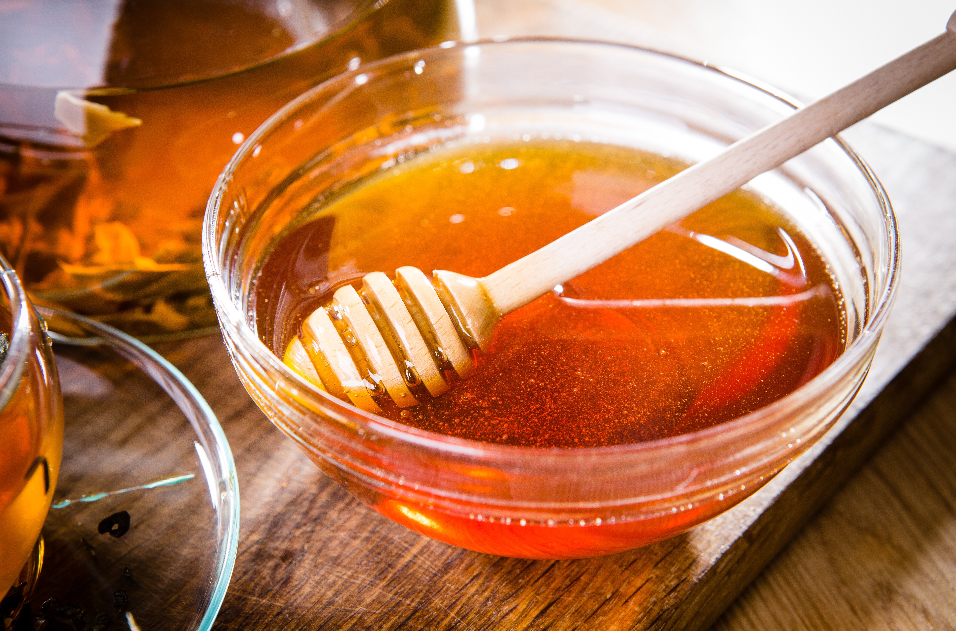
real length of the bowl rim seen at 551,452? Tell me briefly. The real-world length of the bowl rim seen at 551,452 comes to approximately 10.8 centimetres.
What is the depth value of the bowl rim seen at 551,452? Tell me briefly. Measured from the camera, the bowl rim seen at 551,452 is 17.8 centimetres away.
